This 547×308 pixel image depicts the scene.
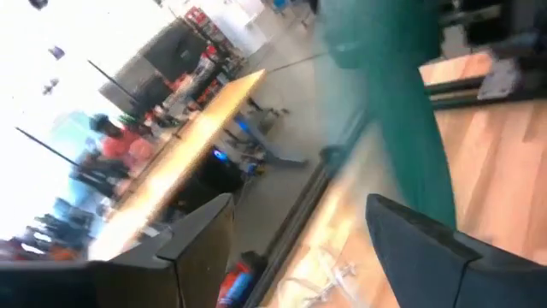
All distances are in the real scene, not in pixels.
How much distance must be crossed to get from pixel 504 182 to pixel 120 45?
4.173 metres

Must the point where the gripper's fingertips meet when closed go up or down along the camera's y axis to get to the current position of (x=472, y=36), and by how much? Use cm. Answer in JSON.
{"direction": "up", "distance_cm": 14.3}

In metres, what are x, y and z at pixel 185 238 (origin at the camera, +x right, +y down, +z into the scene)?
(-0.022, 0.020, 0.068)

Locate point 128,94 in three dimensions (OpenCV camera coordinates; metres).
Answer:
(-1.612, -0.676, 3.010)

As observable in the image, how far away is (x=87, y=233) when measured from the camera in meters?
3.787

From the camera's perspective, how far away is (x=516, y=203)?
41.4 cm

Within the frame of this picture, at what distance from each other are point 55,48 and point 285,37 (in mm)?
3428

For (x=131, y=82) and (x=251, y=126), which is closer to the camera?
(x=251, y=126)

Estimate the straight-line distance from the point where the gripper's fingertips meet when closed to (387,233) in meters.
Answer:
0.033

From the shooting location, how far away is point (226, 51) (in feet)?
9.294

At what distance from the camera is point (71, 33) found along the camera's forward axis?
328.3 centimetres

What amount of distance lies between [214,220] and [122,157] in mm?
3015

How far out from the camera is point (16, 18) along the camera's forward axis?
3.041 meters

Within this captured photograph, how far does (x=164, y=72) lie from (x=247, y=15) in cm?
267.8

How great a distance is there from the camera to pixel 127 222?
71.68 inches

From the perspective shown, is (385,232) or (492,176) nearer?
(385,232)

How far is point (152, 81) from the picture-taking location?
2929 mm

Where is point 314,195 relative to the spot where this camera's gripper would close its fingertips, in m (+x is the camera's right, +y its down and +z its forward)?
(0.088, 0.079, 0.590)

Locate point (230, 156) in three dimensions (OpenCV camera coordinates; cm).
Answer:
(-52.8, -0.3, 321.0)

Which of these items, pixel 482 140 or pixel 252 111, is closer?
pixel 482 140

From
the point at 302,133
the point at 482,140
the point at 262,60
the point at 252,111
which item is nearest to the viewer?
the point at 482,140

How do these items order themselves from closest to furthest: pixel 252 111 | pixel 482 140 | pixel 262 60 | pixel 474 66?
pixel 482 140 < pixel 474 66 < pixel 252 111 < pixel 262 60

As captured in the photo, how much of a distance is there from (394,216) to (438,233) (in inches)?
0.60

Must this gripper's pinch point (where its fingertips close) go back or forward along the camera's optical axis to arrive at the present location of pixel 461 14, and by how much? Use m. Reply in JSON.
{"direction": "forward", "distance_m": 0.163}

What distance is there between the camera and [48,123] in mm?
3088

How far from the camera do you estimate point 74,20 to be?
327.3 centimetres

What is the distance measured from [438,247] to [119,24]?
14.213 feet
